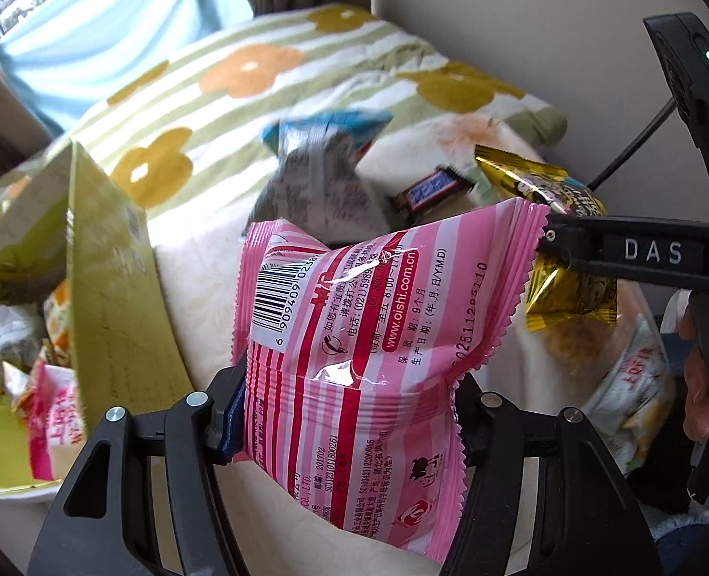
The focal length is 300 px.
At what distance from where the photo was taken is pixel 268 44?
629 millimetres

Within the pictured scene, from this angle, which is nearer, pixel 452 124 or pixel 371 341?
pixel 371 341

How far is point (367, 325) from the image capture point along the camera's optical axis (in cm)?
6.8

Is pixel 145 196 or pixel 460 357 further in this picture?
pixel 145 196

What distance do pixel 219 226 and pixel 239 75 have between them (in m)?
0.62

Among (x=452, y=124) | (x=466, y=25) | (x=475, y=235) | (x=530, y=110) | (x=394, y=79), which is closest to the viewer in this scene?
(x=475, y=235)

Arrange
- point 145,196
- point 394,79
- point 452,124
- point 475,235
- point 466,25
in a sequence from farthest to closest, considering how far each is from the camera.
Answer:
point 466,25
point 394,79
point 145,196
point 452,124
point 475,235

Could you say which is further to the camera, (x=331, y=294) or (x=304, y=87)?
(x=304, y=87)

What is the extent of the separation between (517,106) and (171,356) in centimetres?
64.5

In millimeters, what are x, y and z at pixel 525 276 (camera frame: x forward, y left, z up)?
(64, -42, 2)

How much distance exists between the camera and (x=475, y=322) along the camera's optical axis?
6.6cm

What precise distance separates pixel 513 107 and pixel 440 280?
575mm

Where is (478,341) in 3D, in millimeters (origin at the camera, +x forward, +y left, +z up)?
(67, -30, -13)

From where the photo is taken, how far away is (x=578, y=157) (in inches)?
21.22

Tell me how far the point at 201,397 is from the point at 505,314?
0.09 meters

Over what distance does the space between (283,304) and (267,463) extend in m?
0.04

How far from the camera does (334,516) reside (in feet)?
0.20

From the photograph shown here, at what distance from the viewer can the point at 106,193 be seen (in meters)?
0.16

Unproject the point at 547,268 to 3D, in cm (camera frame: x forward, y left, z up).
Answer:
(11.4, -8.8, 0.7)

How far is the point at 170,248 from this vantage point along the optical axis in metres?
0.24

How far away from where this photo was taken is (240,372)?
90mm

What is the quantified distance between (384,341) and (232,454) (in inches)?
2.06

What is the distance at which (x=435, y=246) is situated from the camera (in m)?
0.07
